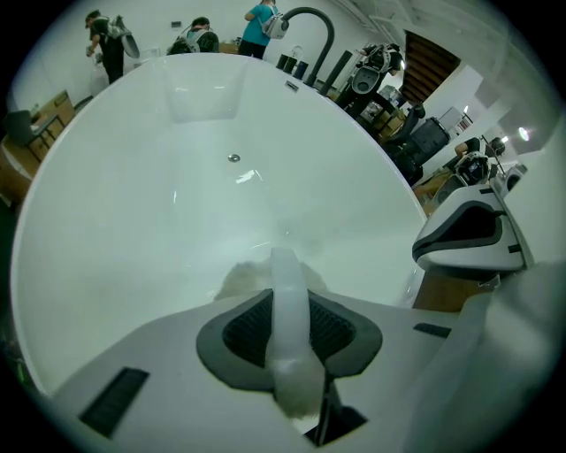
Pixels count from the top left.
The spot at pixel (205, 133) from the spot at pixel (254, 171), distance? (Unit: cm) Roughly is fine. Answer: About 44 cm.
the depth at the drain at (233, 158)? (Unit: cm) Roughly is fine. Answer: About 66 cm.
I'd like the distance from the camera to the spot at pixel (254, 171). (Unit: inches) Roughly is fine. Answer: About 26 in.
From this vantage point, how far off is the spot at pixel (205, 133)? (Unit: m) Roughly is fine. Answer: About 0.67 m.
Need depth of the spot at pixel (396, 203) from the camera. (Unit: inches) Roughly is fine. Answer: About 11 in.
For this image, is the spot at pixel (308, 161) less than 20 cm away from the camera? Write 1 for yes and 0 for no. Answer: 0
